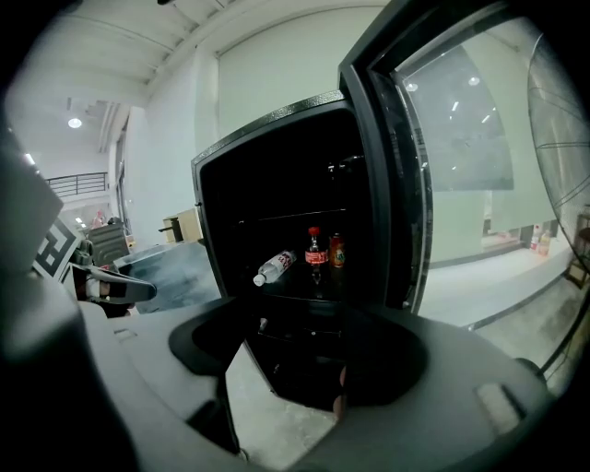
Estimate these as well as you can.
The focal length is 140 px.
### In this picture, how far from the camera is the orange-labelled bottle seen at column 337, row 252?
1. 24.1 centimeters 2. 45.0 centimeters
2

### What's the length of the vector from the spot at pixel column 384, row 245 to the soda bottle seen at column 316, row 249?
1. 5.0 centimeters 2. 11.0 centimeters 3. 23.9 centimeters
3

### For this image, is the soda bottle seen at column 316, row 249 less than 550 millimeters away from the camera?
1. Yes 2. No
1

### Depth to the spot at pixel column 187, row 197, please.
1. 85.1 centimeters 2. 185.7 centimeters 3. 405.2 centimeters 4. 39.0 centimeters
1

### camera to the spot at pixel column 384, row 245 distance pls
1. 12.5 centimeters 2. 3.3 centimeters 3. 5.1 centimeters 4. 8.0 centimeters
1

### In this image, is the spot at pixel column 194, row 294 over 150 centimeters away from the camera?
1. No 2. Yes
1

